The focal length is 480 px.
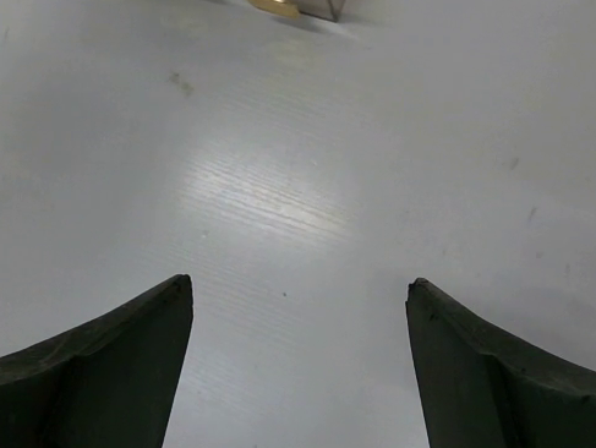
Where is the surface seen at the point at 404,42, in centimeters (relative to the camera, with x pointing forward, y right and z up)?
(34.8, 7.8, 13.3)

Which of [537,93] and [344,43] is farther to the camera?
[344,43]

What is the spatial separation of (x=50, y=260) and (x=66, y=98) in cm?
13.7

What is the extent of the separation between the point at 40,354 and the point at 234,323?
0.950 ft

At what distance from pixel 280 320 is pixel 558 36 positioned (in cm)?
28.3

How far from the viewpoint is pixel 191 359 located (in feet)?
1.248

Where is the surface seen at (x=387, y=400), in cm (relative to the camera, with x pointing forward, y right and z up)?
(34.5, 6.5, -12.8)

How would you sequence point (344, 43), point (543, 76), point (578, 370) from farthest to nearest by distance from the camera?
point (344, 43), point (543, 76), point (578, 370)

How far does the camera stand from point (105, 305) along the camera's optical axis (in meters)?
0.399

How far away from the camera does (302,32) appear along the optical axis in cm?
36.6

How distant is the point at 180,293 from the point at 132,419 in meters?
0.041

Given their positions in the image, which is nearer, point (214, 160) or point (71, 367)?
point (71, 367)

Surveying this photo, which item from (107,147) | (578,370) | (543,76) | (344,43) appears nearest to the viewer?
(578,370)

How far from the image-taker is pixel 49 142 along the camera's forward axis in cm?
41.5

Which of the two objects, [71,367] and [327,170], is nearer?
[71,367]

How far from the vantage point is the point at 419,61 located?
13.59 inches

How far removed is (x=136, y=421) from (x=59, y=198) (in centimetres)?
35.3

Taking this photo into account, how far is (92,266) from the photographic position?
0.402 meters

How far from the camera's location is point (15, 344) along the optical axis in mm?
418

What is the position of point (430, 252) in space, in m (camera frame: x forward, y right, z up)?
(0.340, 0.095, -0.021)

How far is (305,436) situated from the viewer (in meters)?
0.358

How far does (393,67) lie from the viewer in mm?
350

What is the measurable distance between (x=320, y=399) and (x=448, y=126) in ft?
0.724
